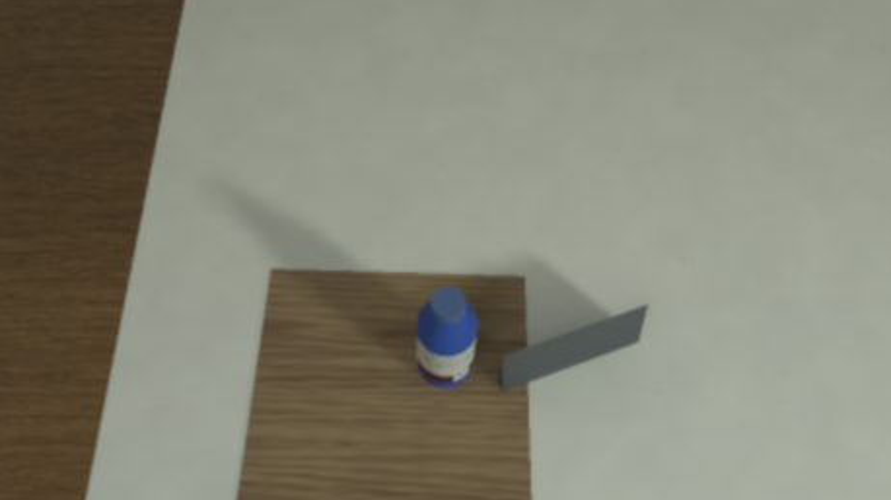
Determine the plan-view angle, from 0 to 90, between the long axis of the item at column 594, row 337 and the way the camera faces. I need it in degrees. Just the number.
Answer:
66
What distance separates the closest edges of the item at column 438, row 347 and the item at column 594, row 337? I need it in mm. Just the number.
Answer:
28
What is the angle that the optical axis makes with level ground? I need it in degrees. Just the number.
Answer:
59
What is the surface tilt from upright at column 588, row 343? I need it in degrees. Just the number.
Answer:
12
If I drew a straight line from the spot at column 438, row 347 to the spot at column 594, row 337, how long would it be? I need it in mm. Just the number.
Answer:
168
